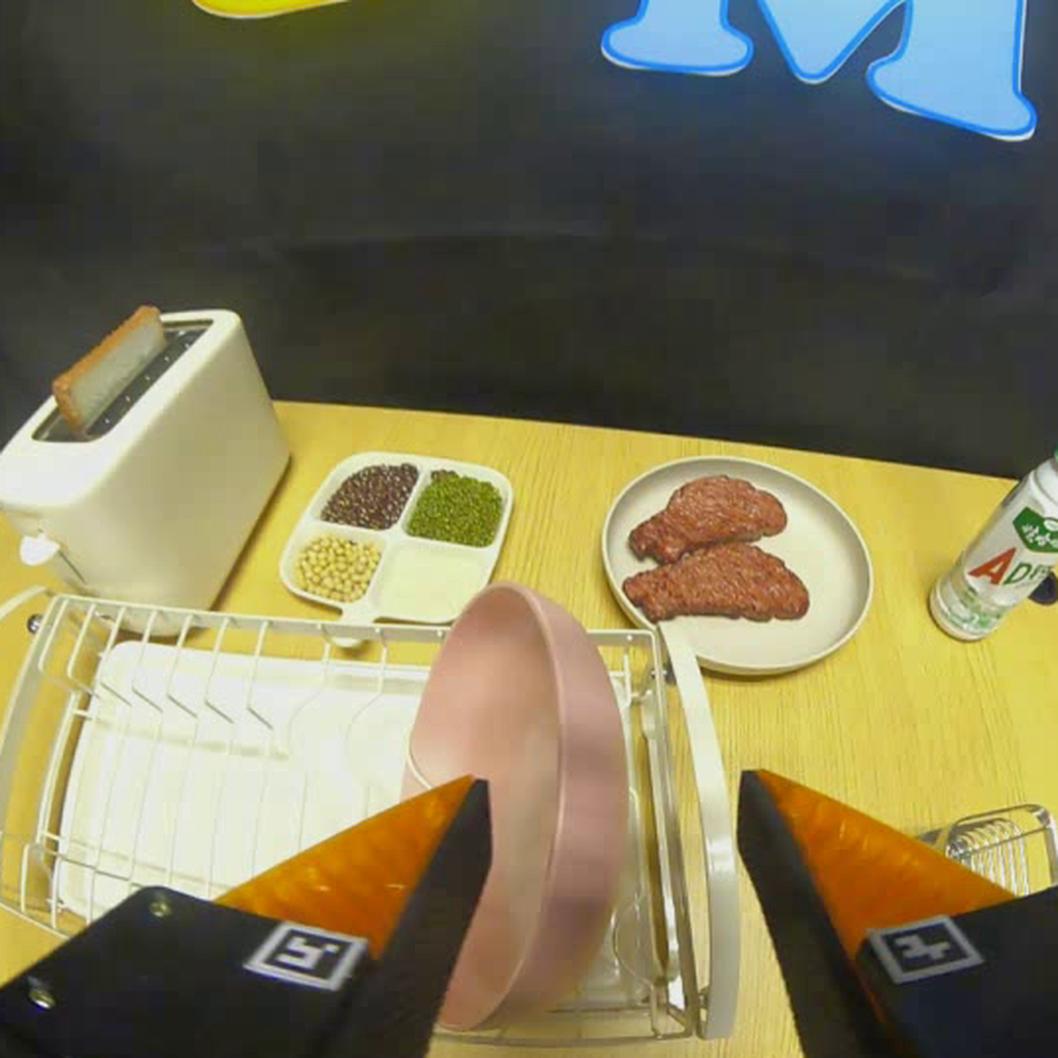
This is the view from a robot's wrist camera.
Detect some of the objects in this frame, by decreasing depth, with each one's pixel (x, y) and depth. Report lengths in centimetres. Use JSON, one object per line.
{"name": "white plate", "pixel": [819, 541], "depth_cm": 51.2}
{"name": "brown steak", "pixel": [714, 510], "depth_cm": 51.1}
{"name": "brown steak", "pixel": [746, 581], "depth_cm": 46.1}
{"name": "white divided tray", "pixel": [413, 579], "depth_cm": 43.8}
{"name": "bread slice", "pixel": [85, 390], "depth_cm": 30.9}
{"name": "white divided tray", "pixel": [215, 771], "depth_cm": 30.9}

